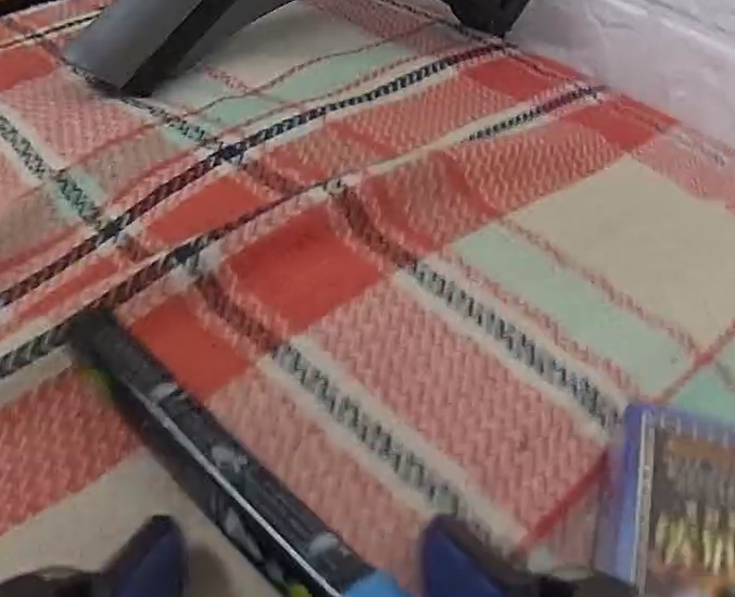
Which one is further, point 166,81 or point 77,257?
point 166,81

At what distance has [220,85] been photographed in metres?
0.309

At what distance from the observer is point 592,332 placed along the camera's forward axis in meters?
0.215

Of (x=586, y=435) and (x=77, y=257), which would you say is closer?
(x=586, y=435)

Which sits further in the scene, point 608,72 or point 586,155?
point 608,72

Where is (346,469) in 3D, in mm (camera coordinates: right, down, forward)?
(-4, 37, 172)

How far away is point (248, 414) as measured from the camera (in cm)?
18.2

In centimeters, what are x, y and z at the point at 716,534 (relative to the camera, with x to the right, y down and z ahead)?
(7.1, 4.6, 14.9)

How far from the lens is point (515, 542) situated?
16.2cm

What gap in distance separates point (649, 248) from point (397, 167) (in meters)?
0.084

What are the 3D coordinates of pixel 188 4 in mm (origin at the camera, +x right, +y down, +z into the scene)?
(-70, -119, 306)

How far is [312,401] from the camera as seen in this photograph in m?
0.186

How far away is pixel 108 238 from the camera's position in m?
0.231

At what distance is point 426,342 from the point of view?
20.5 cm

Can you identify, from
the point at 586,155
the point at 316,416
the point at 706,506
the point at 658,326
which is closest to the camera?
the point at 706,506

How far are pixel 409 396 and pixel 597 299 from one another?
0.070m

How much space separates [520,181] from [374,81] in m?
0.084

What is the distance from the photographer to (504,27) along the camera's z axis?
1.144ft

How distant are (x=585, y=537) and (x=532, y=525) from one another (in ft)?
0.040

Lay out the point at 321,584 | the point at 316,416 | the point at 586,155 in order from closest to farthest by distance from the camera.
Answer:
the point at 321,584 → the point at 316,416 → the point at 586,155

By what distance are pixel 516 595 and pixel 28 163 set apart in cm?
23.1

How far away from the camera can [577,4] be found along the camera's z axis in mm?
370

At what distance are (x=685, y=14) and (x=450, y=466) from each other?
0.858ft
